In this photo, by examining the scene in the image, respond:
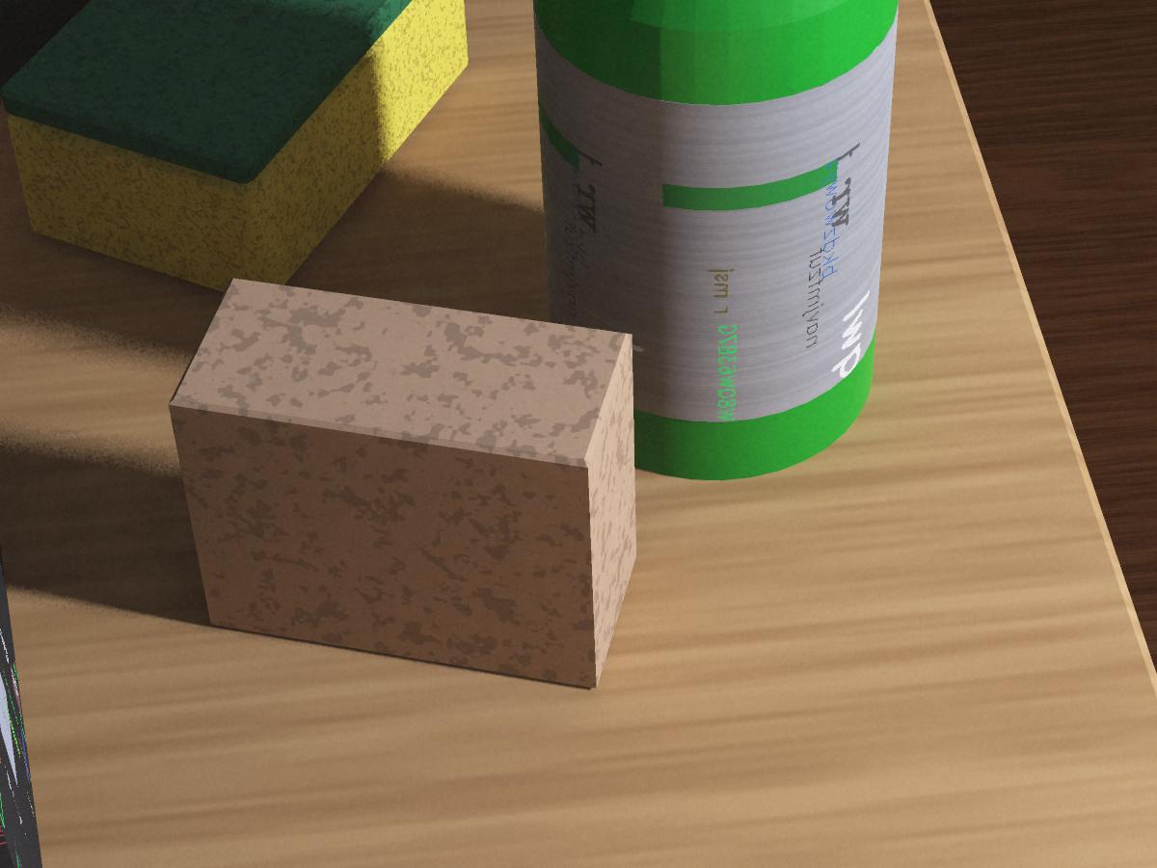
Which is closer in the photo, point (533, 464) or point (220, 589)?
point (533, 464)

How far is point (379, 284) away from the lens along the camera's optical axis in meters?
0.518

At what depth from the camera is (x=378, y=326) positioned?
42.8 cm

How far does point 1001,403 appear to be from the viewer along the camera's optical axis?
490mm

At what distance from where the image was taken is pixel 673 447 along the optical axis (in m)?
0.473

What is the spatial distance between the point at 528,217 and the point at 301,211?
48 mm

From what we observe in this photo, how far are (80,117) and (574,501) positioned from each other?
0.482 feet

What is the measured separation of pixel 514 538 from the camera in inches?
16.57

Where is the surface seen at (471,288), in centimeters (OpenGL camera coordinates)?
(-2.1, 2.8, -51.7)

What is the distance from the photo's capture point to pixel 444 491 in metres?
0.417

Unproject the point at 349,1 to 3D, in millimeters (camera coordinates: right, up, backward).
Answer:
(-45, 86, -523)

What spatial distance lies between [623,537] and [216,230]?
11.1 cm

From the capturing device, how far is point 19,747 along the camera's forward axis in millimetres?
422

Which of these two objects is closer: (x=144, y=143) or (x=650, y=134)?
(x=650, y=134)

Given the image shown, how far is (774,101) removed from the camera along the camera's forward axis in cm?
41.8

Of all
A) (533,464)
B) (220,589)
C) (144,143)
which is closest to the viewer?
(533,464)

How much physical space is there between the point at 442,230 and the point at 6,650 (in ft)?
0.456

